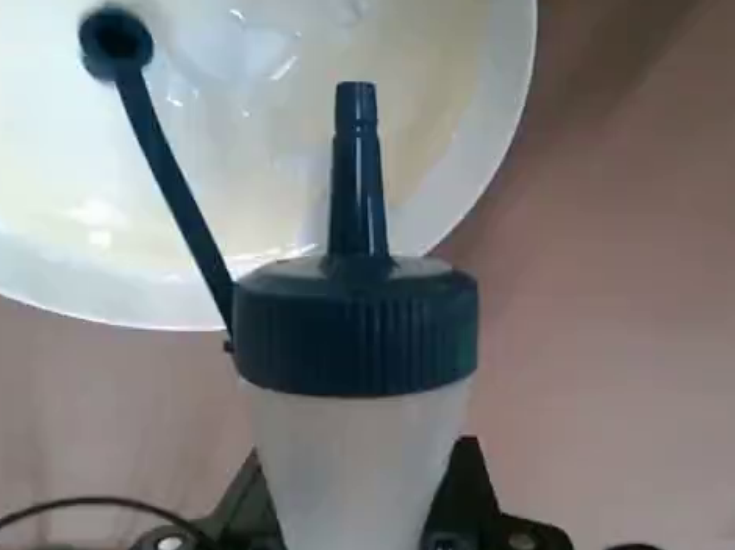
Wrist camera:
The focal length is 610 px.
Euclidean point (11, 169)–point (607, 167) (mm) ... 192
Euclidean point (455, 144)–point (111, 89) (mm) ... 97
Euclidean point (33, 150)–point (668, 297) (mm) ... 259
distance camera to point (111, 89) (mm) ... 171
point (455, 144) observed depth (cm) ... 17.6
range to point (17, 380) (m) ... 0.265
